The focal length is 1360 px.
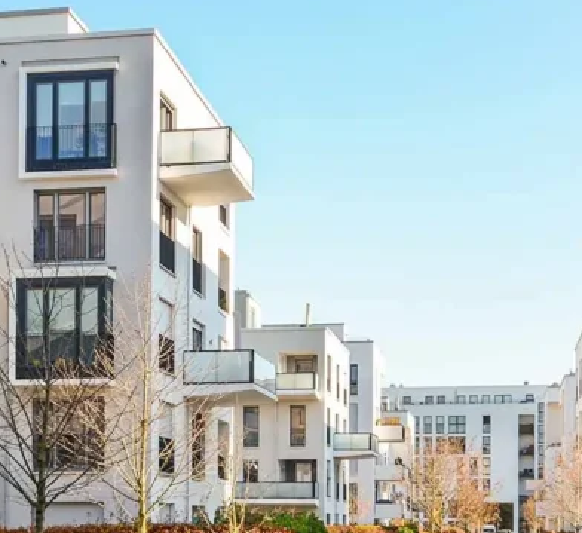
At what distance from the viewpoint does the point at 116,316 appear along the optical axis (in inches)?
1307

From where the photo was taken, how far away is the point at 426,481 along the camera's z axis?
2537 inches

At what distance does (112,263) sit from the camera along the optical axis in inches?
1387

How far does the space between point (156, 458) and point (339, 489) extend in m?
34.3

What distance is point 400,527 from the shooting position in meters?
65.4

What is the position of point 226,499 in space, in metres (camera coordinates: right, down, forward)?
(-1.99, 7.21, 42.49)

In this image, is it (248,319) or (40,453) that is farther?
(248,319)

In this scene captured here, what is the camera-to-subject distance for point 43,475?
18.7 metres

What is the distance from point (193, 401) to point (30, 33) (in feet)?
37.8

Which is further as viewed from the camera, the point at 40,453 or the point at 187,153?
the point at 187,153

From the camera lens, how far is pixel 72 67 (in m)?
35.6

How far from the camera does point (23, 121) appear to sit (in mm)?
35657

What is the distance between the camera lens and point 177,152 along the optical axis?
119ft

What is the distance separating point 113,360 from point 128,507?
467cm

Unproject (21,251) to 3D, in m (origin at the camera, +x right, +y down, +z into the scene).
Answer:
(-7.00, -0.39, 35.73)

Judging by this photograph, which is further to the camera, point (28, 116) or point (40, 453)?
point (28, 116)

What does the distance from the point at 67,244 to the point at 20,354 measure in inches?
123

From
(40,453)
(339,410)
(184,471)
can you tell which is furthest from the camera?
(339,410)

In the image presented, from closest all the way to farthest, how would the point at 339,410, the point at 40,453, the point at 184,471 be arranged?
the point at 40,453
the point at 184,471
the point at 339,410

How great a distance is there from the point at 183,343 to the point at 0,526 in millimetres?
6739

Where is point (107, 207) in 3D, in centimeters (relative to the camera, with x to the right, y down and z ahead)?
(-475, -154, 3551)

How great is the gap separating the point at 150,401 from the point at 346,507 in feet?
147

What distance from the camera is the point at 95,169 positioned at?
116 ft
